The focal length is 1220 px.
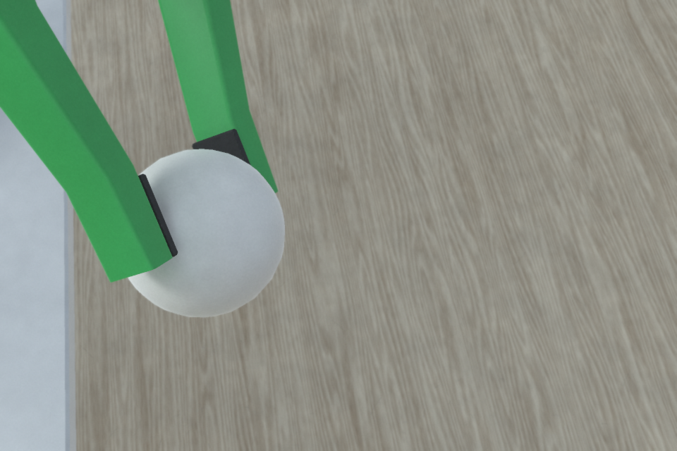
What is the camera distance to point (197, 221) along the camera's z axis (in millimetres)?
290

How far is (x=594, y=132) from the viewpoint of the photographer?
2099 mm

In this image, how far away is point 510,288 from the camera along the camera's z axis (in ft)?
6.136

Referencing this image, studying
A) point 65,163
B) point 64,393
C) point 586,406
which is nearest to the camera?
point 65,163

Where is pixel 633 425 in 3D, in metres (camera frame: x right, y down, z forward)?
(0.414, 0.282, 1.716)

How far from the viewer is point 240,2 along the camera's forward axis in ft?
7.543

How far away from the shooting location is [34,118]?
10.62 inches

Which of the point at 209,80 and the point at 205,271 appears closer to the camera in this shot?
the point at 205,271

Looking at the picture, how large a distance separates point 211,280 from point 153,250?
1.9cm

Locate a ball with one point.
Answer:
[213, 233]

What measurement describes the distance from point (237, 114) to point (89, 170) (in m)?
0.062

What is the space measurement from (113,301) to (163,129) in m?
0.369

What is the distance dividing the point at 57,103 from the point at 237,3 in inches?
81.61

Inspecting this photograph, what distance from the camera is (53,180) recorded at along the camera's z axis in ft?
2.443

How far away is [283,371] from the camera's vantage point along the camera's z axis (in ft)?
5.771

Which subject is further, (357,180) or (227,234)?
(357,180)

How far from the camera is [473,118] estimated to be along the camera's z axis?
2112 millimetres

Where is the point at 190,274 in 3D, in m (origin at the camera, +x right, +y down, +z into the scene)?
(-0.035, 0.012, 0.292)
